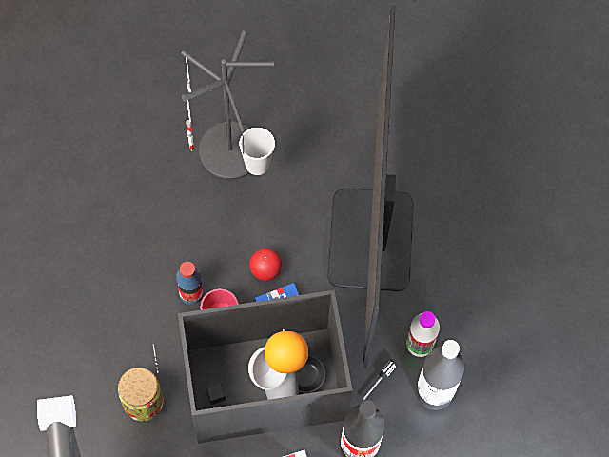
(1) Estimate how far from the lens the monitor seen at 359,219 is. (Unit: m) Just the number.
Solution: 3.09
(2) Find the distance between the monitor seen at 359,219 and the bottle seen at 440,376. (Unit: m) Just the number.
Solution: 0.46
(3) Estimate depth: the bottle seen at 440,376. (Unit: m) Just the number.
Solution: 2.77
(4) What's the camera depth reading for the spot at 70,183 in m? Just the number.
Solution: 3.12
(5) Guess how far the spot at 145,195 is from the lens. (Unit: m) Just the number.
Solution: 3.11
